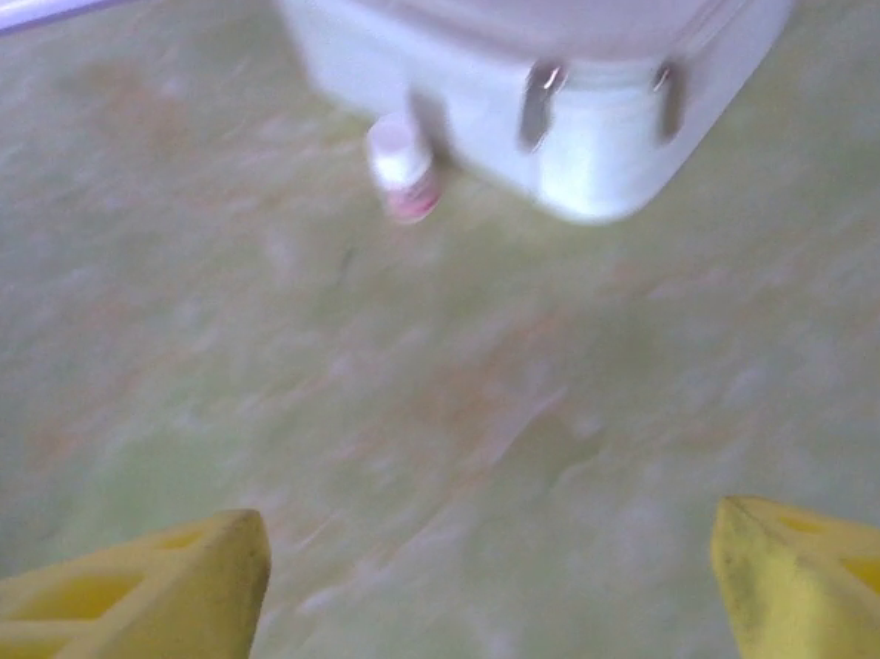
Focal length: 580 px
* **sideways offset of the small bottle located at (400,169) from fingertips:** 40 mm to the left
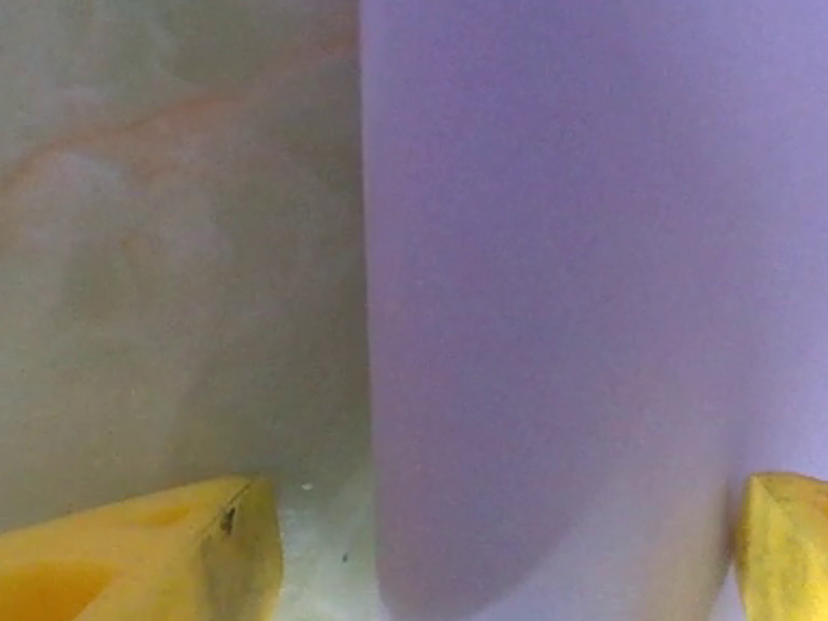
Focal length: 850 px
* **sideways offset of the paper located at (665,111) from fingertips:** 18 mm to the right
